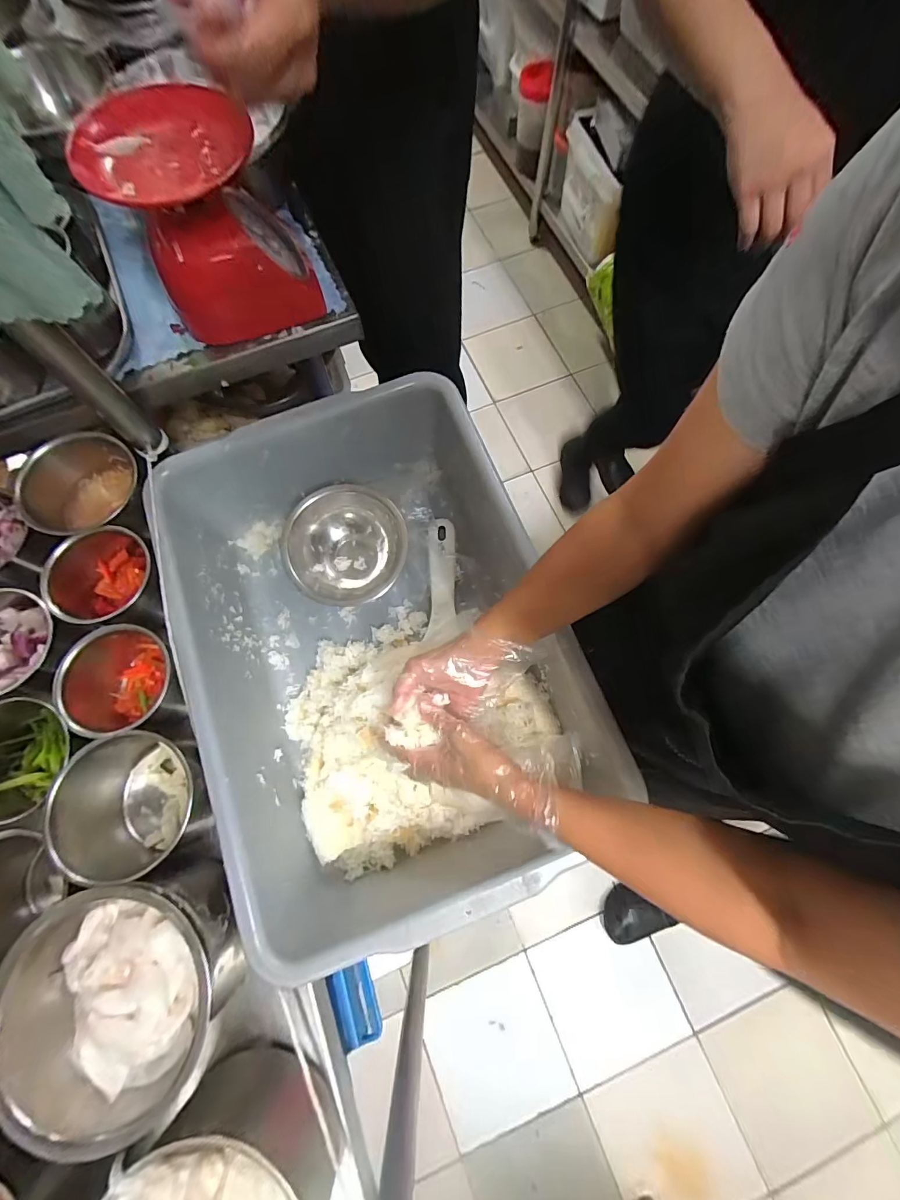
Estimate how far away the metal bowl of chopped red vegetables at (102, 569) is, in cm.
52.0
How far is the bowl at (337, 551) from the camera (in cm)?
62.7
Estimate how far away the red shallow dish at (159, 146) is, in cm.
41.0
